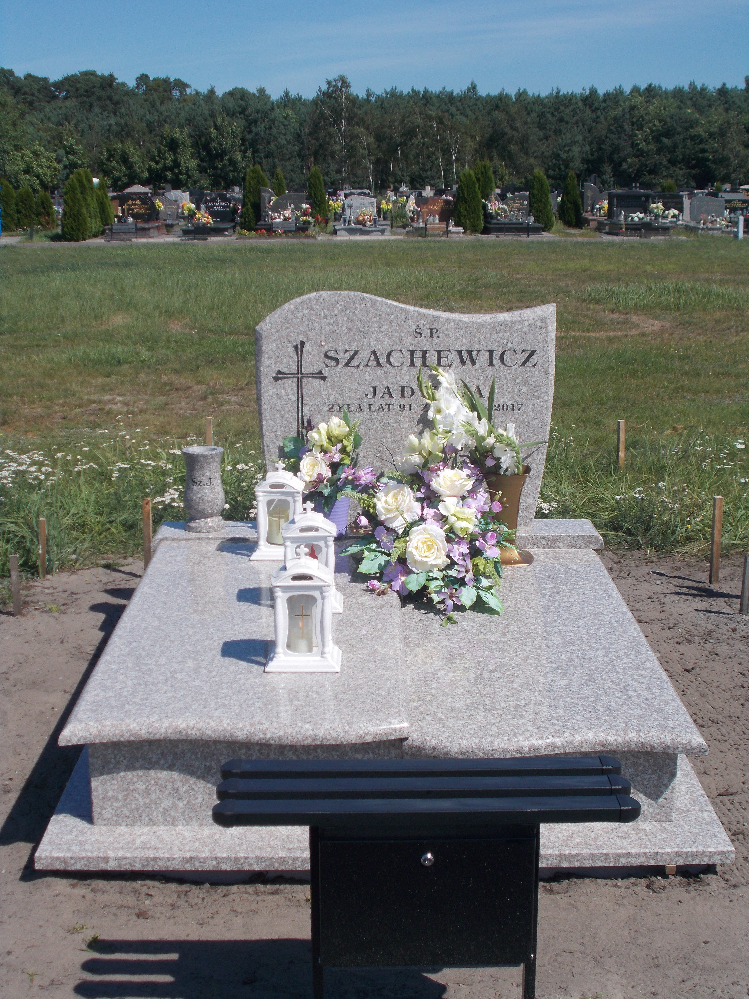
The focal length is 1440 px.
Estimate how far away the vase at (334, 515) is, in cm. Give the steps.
Edges: (340, 496), (340, 536)
Actual size ~ 12.1 cm
Apparent size = 536 - 496 = 40 px
Distance from the camera = focal length * actual size / apparent size = 1440 * 12.1 / 40 = 435.6 cm
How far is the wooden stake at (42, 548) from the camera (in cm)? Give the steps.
Edges: (42, 517), (42, 578)
Actual size ~ 22.0 cm
Apparent size = 578 - 517 = 61 px
Distance from the camera = focal length * actual size / apparent size = 1440 * 22.0 / 61 = 519.3 cm
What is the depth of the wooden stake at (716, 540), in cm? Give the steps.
Edges: (718, 495), (713, 586)
Actual size ~ 35.3 cm
Apparent size = sqrt((718 - 713)**2 + (586 - 495)**2) = 91 px
Distance from the camera = focal length * actual size / apparent size = 1440 * 35.3 / 91 = 558.6 cm
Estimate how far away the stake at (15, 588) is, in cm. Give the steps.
Edges: (12, 554), (17, 615)
Actual size ~ 21.6 cm
Apparent size = sqrt((17 - 12)**2 + (615 - 554)**2) = 61 px
Distance from the camera = focal length * actual size / apparent size = 1440 * 21.6 / 61 = 509.9 cm
